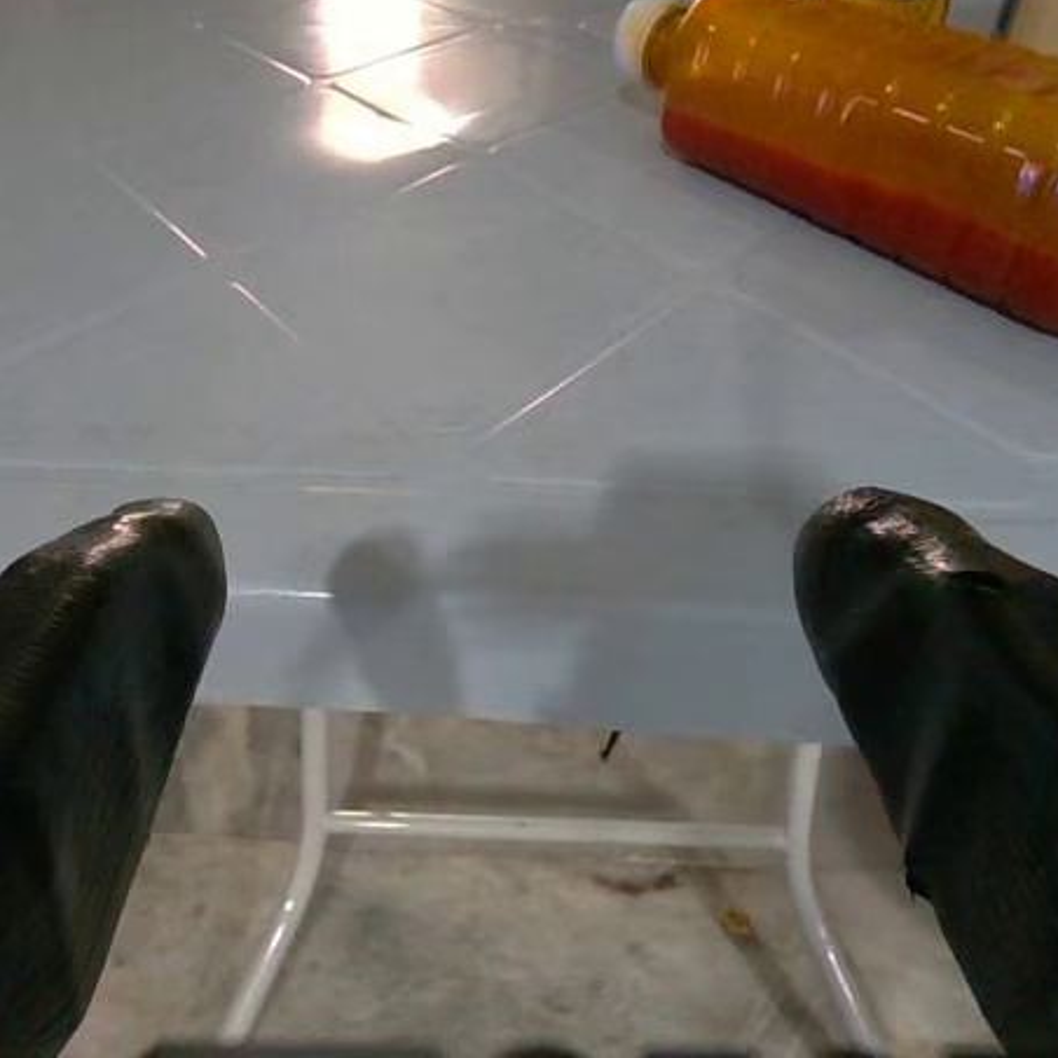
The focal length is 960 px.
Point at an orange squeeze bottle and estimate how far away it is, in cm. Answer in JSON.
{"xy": [1021, 174], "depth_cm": 23.3}
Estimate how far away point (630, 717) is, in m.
0.183
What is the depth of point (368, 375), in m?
0.232
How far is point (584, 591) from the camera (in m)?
0.180
